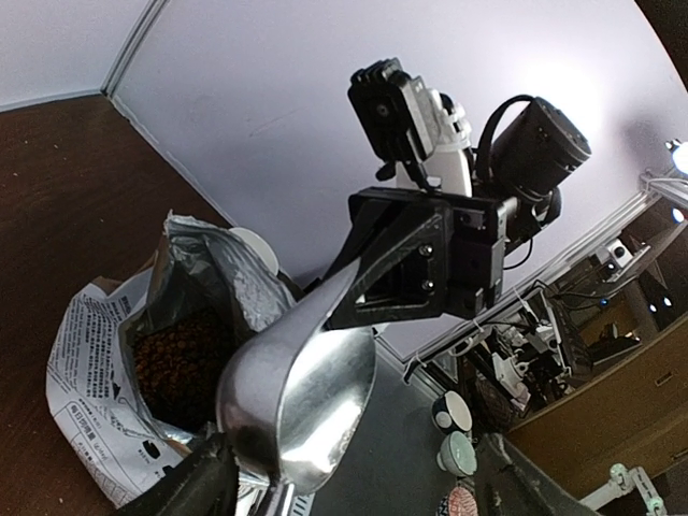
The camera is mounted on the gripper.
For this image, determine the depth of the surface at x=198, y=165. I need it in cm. 74.2 cm
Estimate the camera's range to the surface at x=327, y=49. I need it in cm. 59.9 cm
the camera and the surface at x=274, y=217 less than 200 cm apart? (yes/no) Yes
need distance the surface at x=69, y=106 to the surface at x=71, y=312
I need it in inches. 23.4 in
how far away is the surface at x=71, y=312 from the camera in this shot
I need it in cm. 22.9 cm
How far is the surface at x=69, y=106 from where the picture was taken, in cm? 53.1 cm
